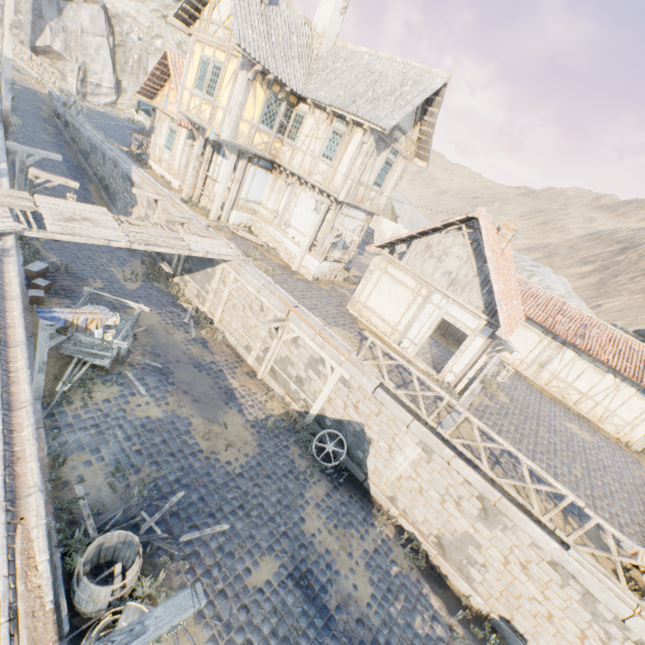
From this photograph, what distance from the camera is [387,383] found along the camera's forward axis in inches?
407

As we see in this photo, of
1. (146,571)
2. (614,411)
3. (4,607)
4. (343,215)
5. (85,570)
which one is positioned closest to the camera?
(4,607)

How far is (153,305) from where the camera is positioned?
14172mm

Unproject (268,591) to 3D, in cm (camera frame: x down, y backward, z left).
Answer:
(608, -730, 122)

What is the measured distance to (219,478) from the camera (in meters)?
8.98

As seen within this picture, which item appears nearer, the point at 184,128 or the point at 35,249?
the point at 35,249

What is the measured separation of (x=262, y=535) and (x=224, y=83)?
53.1ft

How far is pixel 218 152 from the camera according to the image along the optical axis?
16891 mm

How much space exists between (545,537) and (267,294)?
11.1 metres

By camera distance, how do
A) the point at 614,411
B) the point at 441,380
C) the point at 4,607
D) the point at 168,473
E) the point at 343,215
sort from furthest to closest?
the point at 614,411 > the point at 343,215 > the point at 441,380 > the point at 168,473 > the point at 4,607

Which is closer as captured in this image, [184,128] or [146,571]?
[146,571]

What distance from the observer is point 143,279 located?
15.2 meters

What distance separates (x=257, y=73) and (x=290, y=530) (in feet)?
52.1

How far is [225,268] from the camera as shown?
14.2 m

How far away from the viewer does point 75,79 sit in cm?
3903

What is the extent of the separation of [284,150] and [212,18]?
17.9ft

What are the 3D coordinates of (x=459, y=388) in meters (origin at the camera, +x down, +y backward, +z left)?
(2.51, -12.27, -5.19)

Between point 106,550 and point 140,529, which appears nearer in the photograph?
point 106,550

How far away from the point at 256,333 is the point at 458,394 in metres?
8.45

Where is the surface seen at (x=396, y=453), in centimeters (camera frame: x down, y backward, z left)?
(415, -1027, -236)

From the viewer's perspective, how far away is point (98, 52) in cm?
3956

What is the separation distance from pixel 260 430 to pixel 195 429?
216 centimetres

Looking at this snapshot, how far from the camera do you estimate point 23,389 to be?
5.18 meters
